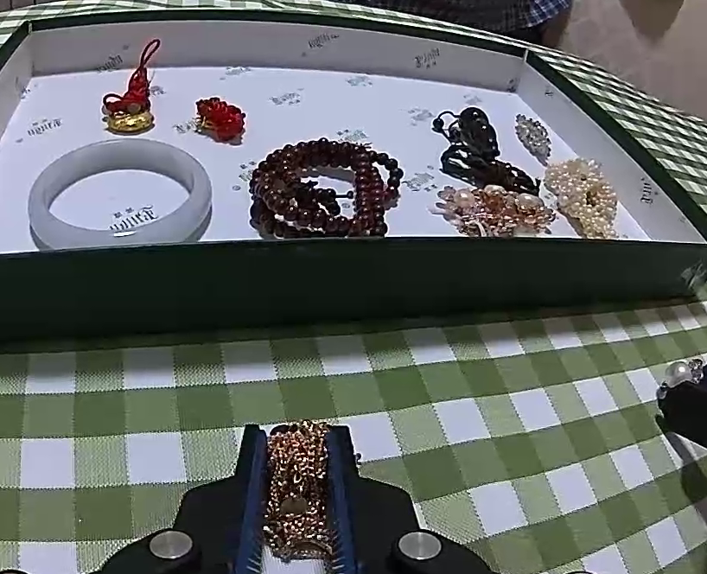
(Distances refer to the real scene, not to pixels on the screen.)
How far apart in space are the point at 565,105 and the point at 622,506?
258mm

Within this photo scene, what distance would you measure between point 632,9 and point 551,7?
1.096 ft

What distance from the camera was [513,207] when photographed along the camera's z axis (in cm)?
22.5

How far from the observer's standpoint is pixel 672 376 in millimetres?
166

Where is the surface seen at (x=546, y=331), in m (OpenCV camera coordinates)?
(0.072, 0.016, 0.188)

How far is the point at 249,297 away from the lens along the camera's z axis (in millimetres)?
147

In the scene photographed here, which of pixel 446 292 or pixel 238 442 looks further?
pixel 446 292

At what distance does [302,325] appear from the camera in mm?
164

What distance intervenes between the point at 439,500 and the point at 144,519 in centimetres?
7.5

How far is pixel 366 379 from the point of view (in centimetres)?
15.5

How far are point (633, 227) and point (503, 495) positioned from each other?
0.19 meters

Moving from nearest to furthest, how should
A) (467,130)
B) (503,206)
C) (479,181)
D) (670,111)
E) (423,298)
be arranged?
(423,298) < (503,206) < (479,181) < (467,130) < (670,111)

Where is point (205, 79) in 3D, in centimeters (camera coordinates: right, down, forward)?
(-8.0, -11.6, 27.2)

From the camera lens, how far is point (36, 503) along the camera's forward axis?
0.10m

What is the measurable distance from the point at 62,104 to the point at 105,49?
0.05m

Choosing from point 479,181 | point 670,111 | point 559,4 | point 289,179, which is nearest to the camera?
point 289,179

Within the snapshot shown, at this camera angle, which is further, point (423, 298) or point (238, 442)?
point (423, 298)

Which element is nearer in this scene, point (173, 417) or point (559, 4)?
point (173, 417)

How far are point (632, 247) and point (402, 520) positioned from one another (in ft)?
0.47

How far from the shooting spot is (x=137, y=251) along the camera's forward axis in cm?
12.2

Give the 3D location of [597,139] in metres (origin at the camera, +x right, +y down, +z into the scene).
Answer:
(0.149, -0.089, 0.290)

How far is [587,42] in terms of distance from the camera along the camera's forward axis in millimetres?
1522

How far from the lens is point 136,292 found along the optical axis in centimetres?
13.3
